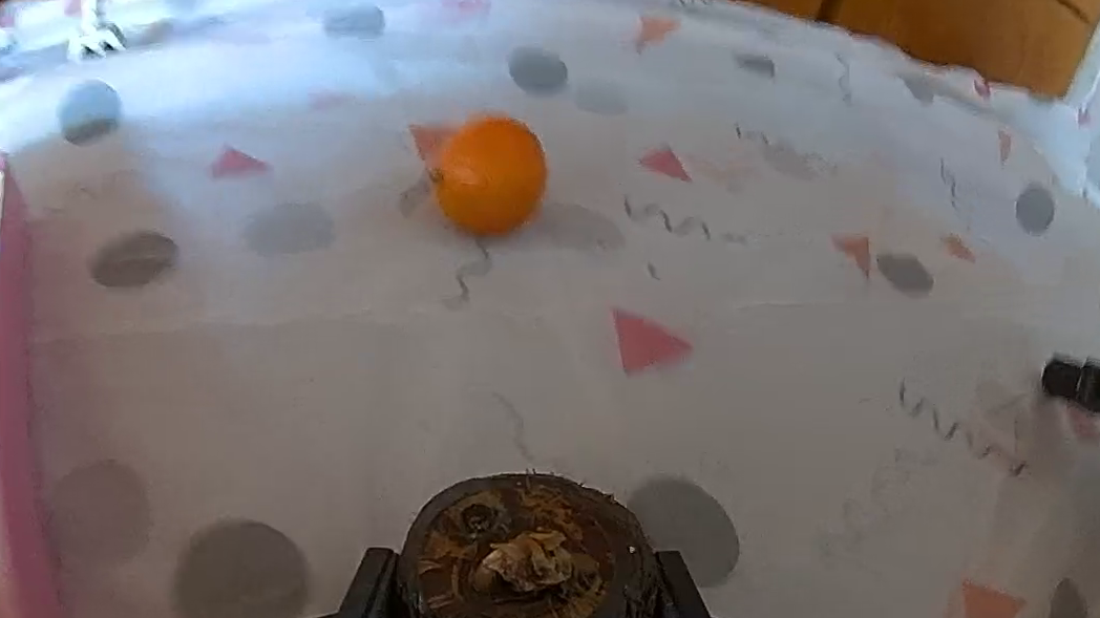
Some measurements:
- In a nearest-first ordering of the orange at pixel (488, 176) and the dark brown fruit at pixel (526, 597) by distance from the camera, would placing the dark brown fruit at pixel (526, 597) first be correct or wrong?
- correct
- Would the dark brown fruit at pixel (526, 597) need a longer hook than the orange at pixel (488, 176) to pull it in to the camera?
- no
